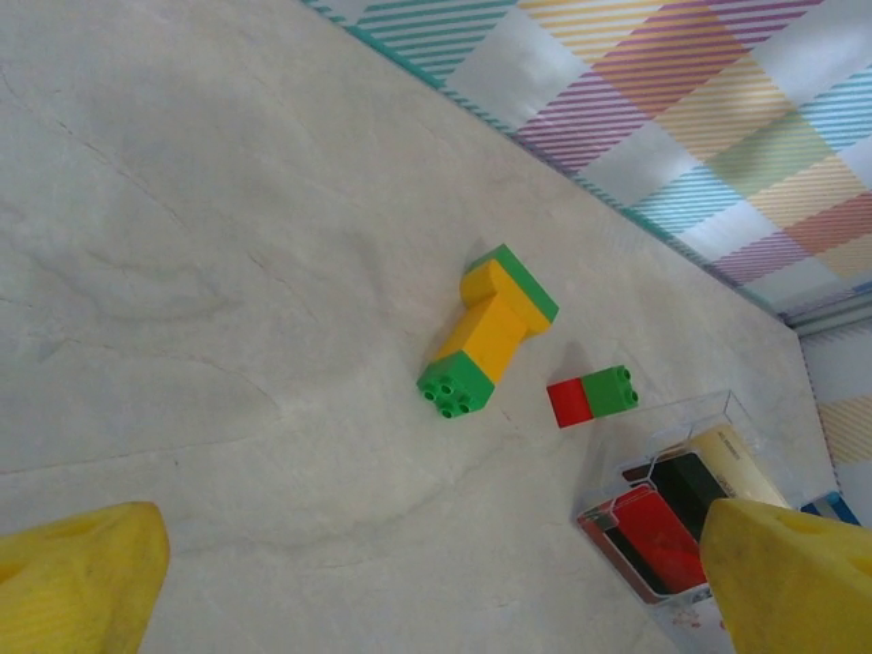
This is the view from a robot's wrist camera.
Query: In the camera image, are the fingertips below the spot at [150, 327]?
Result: yes
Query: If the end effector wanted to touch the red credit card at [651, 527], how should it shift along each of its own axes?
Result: 0.150 m to the right; 0.204 m down; 0.193 m forward
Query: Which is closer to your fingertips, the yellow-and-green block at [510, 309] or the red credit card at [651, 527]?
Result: yellow-and-green block
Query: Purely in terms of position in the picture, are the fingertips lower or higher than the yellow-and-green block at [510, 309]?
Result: lower
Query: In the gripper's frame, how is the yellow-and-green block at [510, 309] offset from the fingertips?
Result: 0.054 m to the right; 0.072 m down; 0.255 m forward
